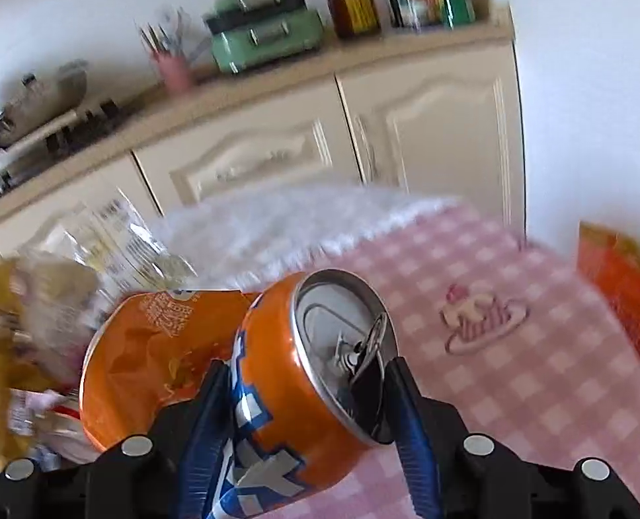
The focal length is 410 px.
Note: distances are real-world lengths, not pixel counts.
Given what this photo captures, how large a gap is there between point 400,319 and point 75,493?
0.196 m

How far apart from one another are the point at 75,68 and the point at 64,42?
0.314 m

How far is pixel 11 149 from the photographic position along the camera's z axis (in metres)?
0.717

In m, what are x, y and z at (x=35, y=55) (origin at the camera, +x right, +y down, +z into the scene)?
(-0.891, -0.654, 0.935)

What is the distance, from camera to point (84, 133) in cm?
89.2

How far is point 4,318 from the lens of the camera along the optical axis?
137 mm

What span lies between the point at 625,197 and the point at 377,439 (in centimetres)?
75.4

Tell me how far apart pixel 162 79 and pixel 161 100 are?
0.781 feet

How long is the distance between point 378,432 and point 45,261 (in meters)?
0.181

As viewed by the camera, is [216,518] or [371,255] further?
[371,255]

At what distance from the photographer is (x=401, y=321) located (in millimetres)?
231

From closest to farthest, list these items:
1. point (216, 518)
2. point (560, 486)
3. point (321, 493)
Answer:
point (560, 486) → point (216, 518) → point (321, 493)

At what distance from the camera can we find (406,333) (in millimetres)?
222

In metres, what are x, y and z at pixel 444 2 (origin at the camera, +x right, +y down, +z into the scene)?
(0.264, -0.538, 0.704)

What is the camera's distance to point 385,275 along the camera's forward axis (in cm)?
26.9

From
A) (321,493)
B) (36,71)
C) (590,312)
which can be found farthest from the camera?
(36,71)

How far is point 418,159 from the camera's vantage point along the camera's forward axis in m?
0.818

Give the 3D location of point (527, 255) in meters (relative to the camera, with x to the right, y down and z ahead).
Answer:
(0.136, -0.003, 0.244)

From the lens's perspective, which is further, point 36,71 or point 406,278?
point 36,71

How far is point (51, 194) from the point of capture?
672 millimetres

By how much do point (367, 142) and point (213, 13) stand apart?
441 millimetres

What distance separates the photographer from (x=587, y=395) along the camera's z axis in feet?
0.500
